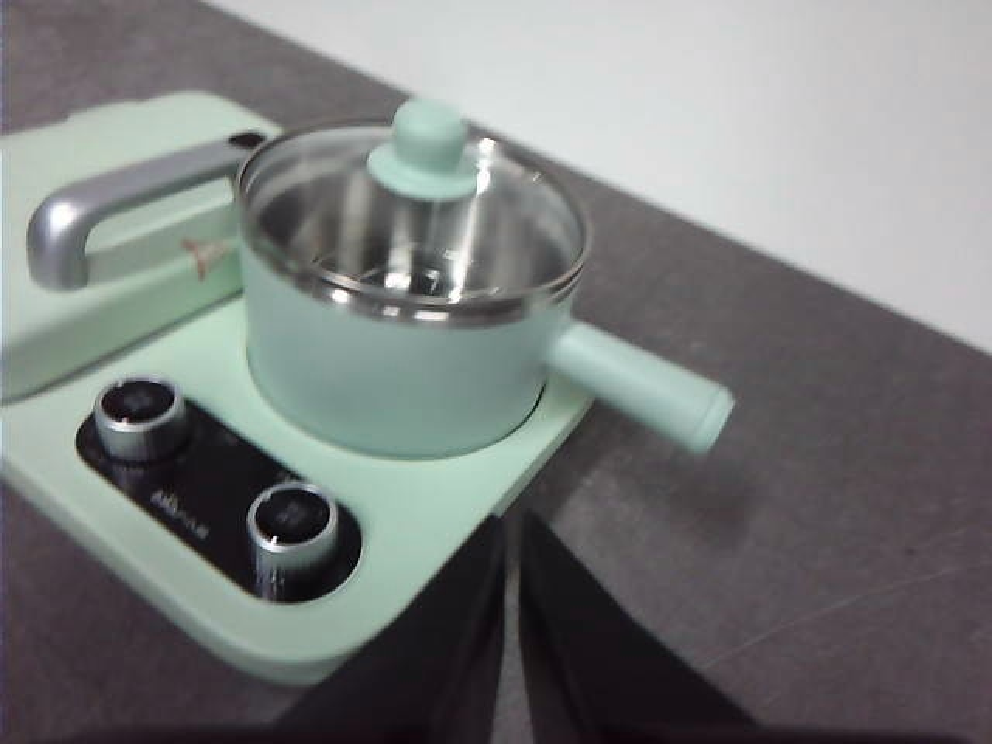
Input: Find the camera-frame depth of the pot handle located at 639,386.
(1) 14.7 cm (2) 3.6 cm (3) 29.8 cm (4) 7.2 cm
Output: 3
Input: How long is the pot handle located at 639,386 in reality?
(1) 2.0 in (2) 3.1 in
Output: 2
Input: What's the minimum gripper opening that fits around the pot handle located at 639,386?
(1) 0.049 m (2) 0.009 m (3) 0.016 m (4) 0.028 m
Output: 4
